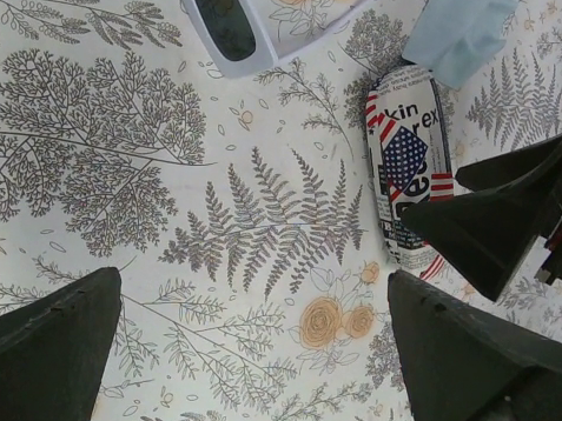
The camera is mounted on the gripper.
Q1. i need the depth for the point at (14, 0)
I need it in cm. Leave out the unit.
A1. 20.2

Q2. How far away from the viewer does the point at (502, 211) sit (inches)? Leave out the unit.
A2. 10.2

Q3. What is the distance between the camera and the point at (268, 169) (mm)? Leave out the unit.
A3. 293

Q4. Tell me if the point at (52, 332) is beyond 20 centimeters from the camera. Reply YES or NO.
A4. NO

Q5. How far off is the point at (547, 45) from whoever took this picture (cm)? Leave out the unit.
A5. 45.2

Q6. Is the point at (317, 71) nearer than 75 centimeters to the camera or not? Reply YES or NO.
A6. YES

